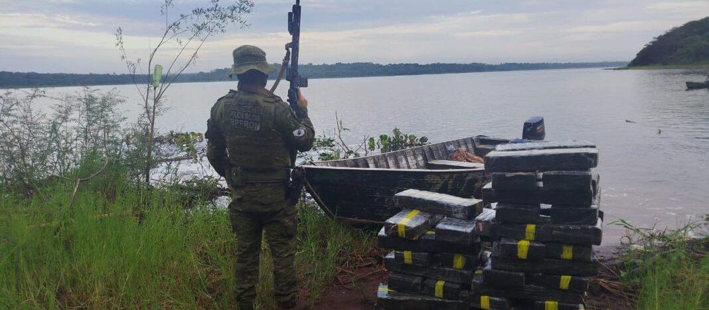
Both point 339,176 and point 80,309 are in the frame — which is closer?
point 80,309

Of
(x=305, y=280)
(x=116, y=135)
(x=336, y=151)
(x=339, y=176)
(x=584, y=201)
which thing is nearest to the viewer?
(x=584, y=201)

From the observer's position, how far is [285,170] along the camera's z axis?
14.4 feet

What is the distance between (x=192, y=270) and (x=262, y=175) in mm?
1368

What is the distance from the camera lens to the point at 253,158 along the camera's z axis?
4262mm

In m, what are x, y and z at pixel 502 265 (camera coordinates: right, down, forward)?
(1.18, 0.88, 4.10)

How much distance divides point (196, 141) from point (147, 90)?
574cm

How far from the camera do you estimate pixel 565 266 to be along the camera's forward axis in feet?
13.1

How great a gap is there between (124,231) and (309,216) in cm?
239

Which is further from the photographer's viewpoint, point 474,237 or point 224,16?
point 224,16

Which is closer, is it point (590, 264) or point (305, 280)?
point (590, 264)

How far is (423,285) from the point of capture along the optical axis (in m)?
4.44

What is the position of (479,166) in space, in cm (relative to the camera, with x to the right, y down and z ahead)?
(201, 18, 829)

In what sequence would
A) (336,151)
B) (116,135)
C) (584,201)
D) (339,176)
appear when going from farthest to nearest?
1. (336,151)
2. (116,135)
3. (339,176)
4. (584,201)

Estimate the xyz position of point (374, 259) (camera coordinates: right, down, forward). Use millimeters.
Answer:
(242, 1246, 6160)

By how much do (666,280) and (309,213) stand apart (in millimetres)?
4050

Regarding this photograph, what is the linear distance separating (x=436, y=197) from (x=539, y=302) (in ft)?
4.05

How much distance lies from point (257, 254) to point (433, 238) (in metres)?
1.54

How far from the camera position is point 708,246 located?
6.04m

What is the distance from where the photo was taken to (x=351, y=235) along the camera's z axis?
6.75m

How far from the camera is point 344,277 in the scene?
5664 mm

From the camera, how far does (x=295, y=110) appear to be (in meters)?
4.61

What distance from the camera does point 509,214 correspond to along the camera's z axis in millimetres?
4094
